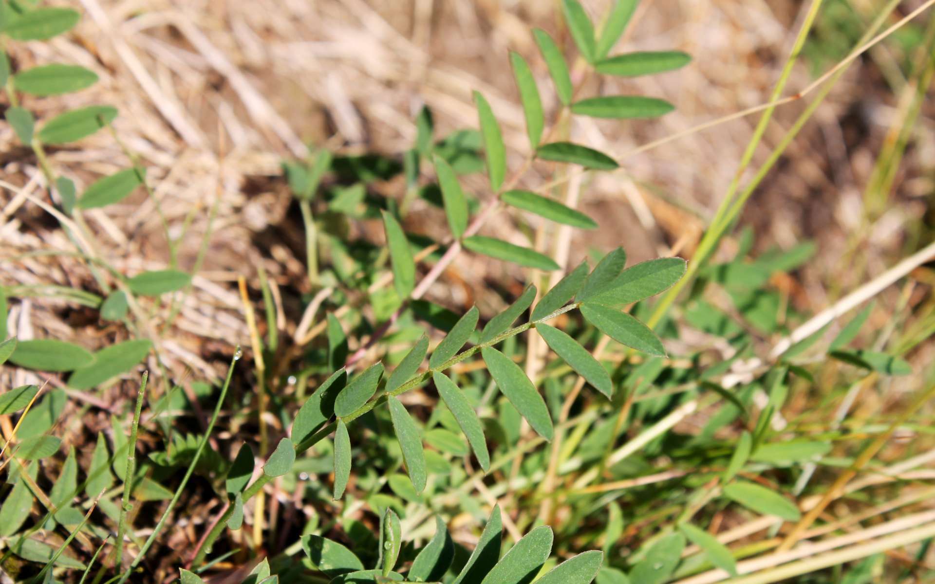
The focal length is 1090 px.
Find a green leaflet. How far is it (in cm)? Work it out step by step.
Location: (622, 106)
Edge pixels: (571, 107), (674, 106)
Apparent size = sqrt((674 - 571)**2 + (107 - 106)**2) = 103 px
Actual size ~ 1.9 cm
Depth = focal length * actual size / apparent size = 1090 * 1.9 / 103 = 20.1 cm
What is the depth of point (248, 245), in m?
0.235
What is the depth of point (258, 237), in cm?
23.7
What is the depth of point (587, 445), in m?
0.208
